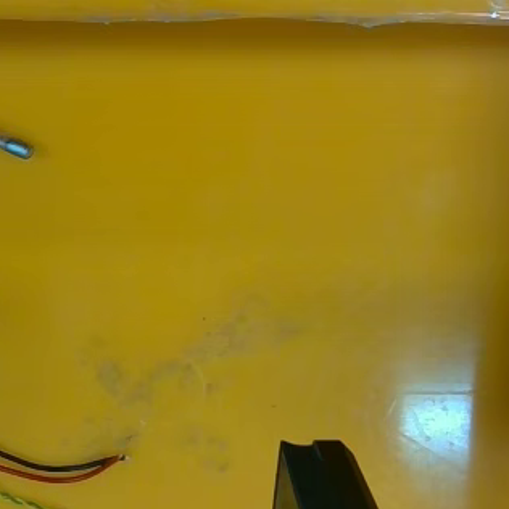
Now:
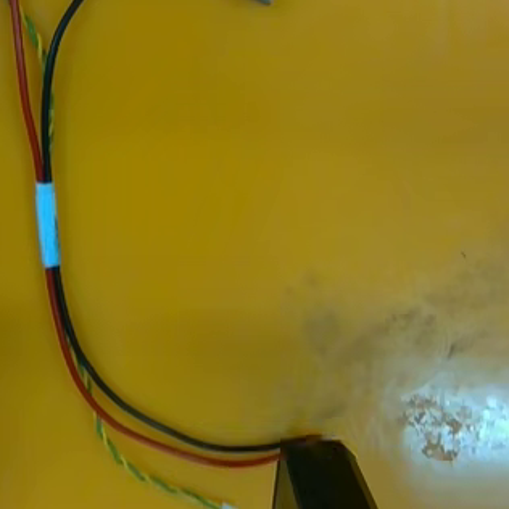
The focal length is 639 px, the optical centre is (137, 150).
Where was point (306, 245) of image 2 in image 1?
[88, 317]
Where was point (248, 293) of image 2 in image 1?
[52, 354]
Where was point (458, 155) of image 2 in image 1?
[185, 249]
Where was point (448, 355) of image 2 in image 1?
[207, 391]
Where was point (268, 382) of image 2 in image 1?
[77, 418]
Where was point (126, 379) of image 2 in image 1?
out of view
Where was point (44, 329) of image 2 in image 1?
out of view
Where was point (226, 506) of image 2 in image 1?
out of view
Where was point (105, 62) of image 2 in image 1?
out of view
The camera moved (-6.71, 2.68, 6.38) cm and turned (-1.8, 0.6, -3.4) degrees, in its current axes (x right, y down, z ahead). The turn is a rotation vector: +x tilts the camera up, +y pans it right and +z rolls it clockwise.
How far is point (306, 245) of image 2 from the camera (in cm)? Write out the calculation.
Same point in image 1: (88, 317)
Lens distortion: small
Without the rotation = (88, 317) rotated by (1.8, -0.6, 3.4) degrees = (73, 293)
Disparity in x = 73 - 306 = -233 px
Pixels from centre = 73 - 137 = -64 px
Depth = (focal length * move right - pixels from centre * move ahead) / disparity = (639 * (-6.71) - (-64) * 6.38) / (-233) = (-4287.69 - (-408.32)) / (-233) = -3879.37 / (-233) = 16.6 cm
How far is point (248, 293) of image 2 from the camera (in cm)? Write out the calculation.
Same point in image 1: (52, 354)
Lens distortion: small
Without the rotation = (52, 354) rotated by (1.8, -0.6, 3.4) degrees = (35, 327)
Disparity in x = 35 - 248 = -213 px
Pixels from centre = 35 - 137 = -102 px
Depth = (focal length * move right - pixels from centre * move ahead) / disparity = (639 * (-6.71) - (-102) * 6.38) / (-213) = (-4287.69 - (-650.76)) / (-213) = -3636.93 / (-213) = 17.1 cm
